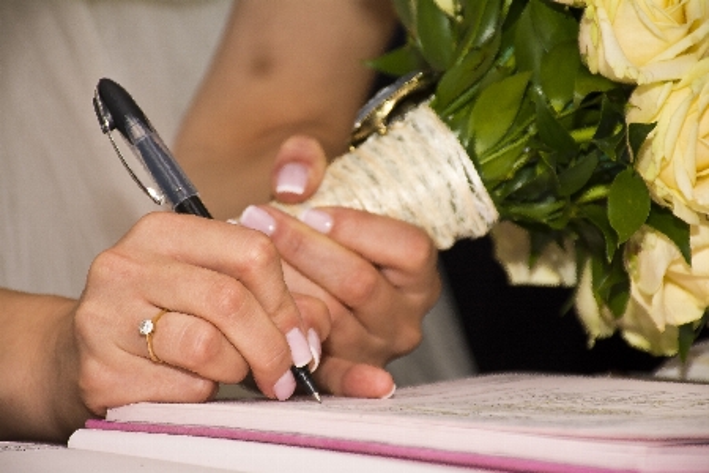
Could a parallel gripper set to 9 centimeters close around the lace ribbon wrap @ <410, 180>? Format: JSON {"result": true}
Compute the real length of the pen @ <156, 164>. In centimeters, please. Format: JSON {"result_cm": 13.9}
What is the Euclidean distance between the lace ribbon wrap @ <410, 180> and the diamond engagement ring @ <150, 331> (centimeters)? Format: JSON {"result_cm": 12.1}
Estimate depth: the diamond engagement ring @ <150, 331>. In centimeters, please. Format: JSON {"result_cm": 44.1}
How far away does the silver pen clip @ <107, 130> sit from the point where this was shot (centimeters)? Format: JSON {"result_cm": 49.1}
